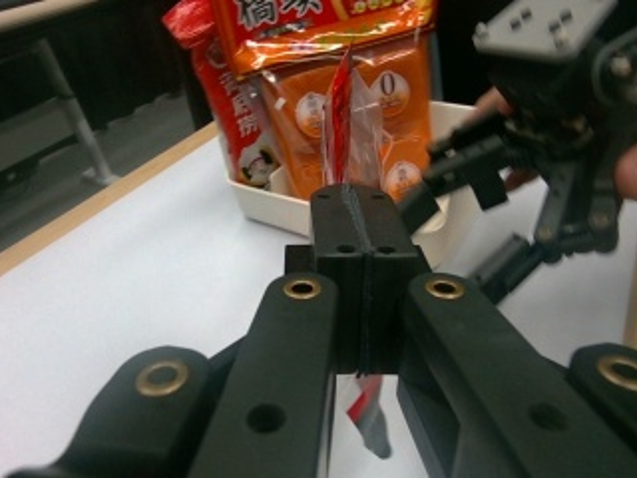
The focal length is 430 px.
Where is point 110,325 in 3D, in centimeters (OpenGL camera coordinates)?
(-17.4, -7.2, -36.0)

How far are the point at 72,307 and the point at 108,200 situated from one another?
0.613 ft

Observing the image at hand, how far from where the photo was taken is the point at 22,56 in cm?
180.1

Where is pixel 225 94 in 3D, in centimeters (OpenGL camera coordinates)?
(-7.8, 12.2, -36.5)

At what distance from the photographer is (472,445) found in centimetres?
5.6

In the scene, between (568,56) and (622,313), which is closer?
(568,56)

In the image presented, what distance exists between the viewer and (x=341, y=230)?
9.3cm

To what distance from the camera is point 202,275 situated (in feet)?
1.299

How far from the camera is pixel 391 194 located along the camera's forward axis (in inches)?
15.81

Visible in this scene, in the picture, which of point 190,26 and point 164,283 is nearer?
point 190,26

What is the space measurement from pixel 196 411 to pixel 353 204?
0.209ft

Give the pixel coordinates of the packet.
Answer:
(343, 120)

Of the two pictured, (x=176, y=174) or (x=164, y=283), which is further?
(x=176, y=174)

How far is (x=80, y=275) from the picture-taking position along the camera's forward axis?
41.4cm

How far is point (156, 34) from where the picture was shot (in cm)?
236.4

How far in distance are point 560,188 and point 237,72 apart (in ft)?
0.819

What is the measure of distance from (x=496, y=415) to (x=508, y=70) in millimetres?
211

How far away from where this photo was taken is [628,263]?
35.3 cm
